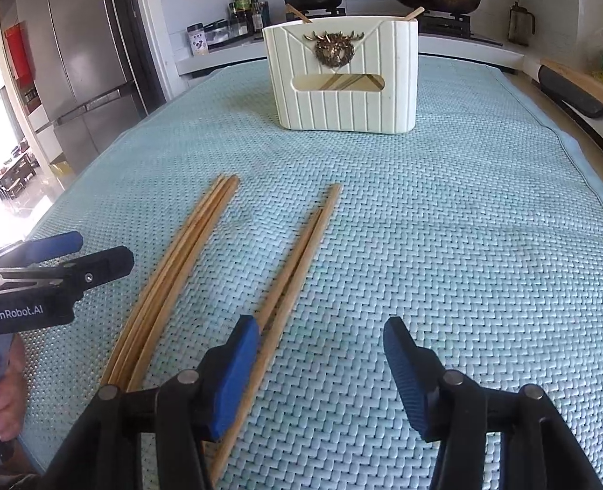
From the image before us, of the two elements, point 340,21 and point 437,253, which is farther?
point 340,21

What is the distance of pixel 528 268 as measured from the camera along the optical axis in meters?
0.144

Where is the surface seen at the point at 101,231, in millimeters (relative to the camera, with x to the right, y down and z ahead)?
(-209, -14, 247)

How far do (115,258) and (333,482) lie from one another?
162 millimetres

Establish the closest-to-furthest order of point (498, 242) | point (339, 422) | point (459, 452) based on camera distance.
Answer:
point (459, 452) → point (339, 422) → point (498, 242)

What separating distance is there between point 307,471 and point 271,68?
13.30 inches

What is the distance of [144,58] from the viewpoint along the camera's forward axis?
66.0 cm

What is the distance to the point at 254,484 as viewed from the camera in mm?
94

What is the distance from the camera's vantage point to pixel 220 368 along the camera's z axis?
0.269 feet

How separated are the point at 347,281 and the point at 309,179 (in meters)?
0.107

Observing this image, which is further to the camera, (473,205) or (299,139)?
(299,139)

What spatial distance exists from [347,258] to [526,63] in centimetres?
73.4

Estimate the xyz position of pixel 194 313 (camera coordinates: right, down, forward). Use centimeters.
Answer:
(-6.5, 4.1, 16.2)

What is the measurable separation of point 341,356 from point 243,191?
16.3 centimetres

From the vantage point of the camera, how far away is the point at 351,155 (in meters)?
0.250

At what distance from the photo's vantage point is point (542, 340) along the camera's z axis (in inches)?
4.39

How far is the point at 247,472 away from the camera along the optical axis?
0.322 ft

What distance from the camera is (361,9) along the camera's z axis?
89.0 centimetres

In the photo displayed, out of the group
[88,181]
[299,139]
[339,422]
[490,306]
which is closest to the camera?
[339,422]

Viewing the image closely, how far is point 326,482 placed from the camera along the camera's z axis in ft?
0.301

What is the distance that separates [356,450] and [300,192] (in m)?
0.185

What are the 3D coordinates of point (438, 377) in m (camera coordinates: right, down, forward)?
(0.041, 0.040, 0.073)
